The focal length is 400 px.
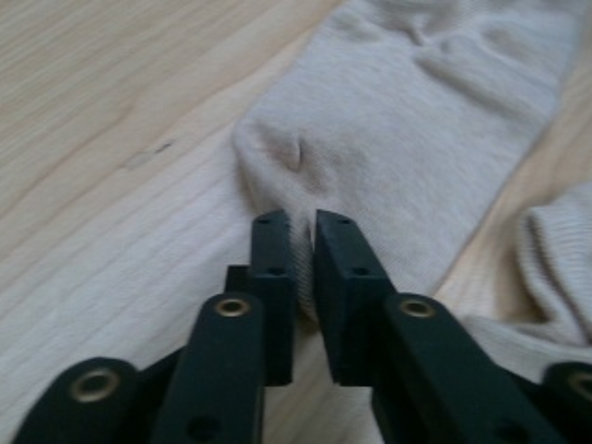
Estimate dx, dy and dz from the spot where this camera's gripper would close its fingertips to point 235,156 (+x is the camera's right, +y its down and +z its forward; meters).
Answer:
(-0.019, -0.029, 0.016)

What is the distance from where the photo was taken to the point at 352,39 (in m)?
0.148

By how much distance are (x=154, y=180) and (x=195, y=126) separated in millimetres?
24

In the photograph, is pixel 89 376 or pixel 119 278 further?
pixel 119 278

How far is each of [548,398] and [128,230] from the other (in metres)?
0.106

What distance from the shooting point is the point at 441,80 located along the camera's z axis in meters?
0.137

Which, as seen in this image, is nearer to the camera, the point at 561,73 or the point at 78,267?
the point at 78,267

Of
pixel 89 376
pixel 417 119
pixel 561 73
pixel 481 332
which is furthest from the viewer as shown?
pixel 561 73

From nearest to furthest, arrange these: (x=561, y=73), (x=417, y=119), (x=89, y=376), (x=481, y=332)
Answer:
(x=89, y=376) < (x=481, y=332) < (x=417, y=119) < (x=561, y=73)

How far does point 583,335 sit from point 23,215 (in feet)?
0.502

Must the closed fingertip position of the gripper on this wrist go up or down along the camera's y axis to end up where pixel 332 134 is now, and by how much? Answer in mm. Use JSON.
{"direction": "up", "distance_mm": 33}

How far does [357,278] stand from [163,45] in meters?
0.123

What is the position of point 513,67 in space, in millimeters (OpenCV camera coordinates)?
(73, -52, 142)

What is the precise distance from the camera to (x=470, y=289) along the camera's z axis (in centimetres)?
11.9

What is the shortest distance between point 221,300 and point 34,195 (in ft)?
0.285

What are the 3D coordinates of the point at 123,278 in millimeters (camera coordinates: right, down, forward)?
(-50, 16, 111)

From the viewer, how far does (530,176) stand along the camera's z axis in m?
0.134

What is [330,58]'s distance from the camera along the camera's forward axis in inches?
5.60

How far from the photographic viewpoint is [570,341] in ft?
0.319

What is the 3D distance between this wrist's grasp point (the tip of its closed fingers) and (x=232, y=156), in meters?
0.039

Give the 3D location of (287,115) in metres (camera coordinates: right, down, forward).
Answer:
(-0.003, -0.032, 0.122)

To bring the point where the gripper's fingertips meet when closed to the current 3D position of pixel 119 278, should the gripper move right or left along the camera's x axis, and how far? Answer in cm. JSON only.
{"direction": "left", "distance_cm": 5.0}

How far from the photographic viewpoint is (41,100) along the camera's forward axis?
13.3 centimetres

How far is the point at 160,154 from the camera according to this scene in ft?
0.422

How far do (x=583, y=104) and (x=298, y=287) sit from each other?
13.0cm

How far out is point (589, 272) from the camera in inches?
4.03

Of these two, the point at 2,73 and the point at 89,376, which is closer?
the point at 89,376
